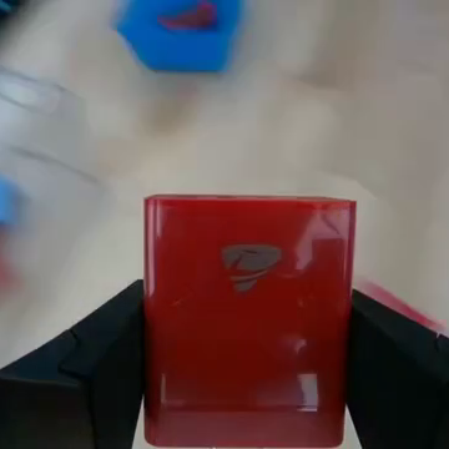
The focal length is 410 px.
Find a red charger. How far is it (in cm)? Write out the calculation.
Location: (248, 255)
Edge pixels: (146, 320), (347, 323)
Size in the image = √((347 − 146)² + (323 − 320)²) = 201 px
True size ≈ 4.3 cm
Depth = focal length × true size / size in the image = 410 × 4.3 / 201 = 8.8 cm
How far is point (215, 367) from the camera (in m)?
0.09
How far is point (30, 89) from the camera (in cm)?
45.8
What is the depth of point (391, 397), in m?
0.07
